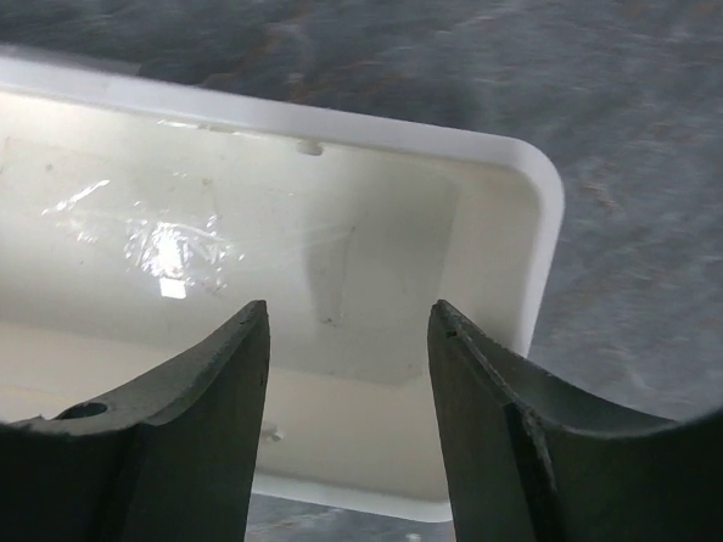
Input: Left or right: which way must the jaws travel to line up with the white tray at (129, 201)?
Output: Pretty sure it's left.
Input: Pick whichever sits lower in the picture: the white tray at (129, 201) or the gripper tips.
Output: In the picture, the gripper tips appear lower than the white tray at (129, 201).
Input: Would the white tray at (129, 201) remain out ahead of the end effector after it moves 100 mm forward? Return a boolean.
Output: False
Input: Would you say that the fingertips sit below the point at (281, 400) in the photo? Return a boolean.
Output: False.
